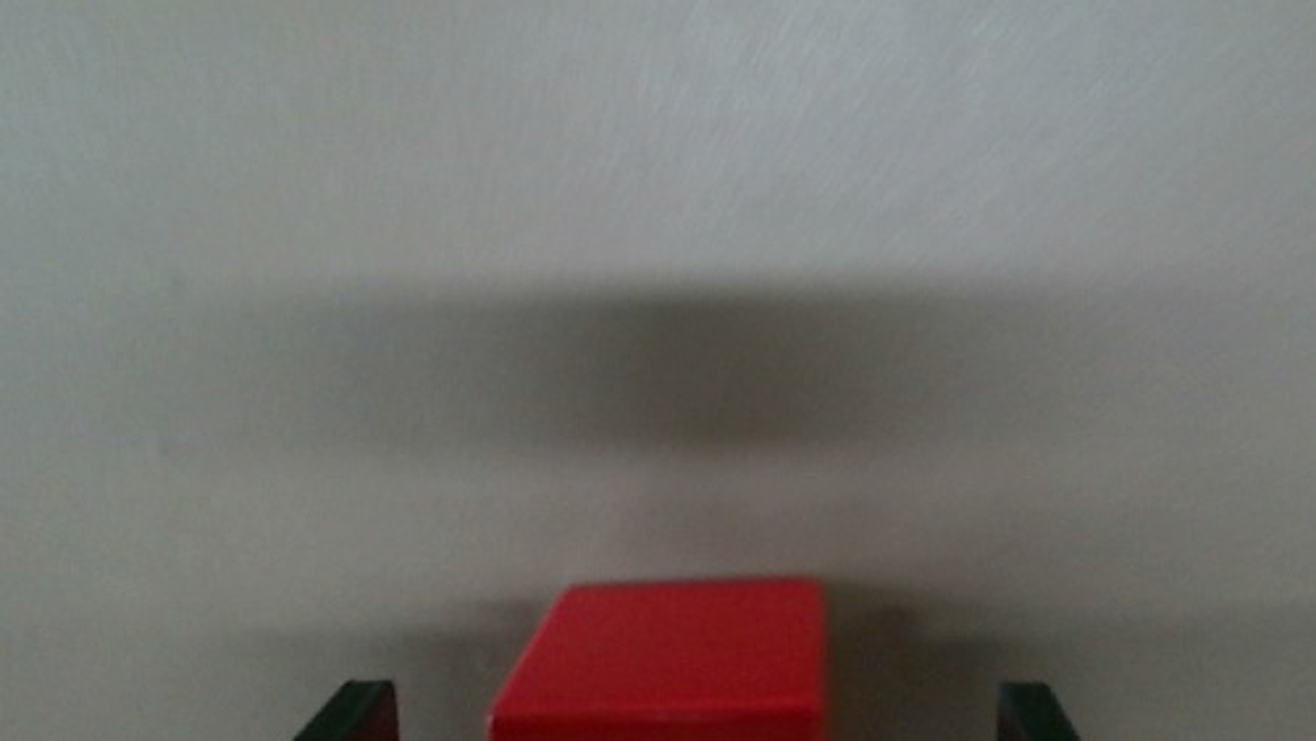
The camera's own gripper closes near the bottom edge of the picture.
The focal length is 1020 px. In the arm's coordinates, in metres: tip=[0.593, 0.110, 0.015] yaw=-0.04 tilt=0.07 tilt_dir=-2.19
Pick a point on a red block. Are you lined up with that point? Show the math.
Red block: pixel (660, 716)
Where the gripper would land: (700, 707)
Offset right in the picture ≈ -0.003 m
Offset up in the picture ≈ 0.010 m
Picture right, in the arm's axes = (cos(yaw), sin(yaw)) = (cos(-0.04), sin(-0.04)) = (0.999, -0.040)
Picture up, in the arm's axes = (-sin(yaw), cos(yaw)) = (0.040, 0.999)
Move = offset right * picture right + offset up * picture up = -0.003 * (0.999, -0.040) + 0.010 * (0.040, 0.999) = (-0.003, 0.010) m
New position = tip + move = (0.593, 0.110) + (-0.003, 0.010) = (0.590, 0.120) m
Distance to move = sqrt((-0.003)^2 + 0.010^2) = 0.010 m
Lined up (within 0.02 m)? 0.010 < 0.02, so yes
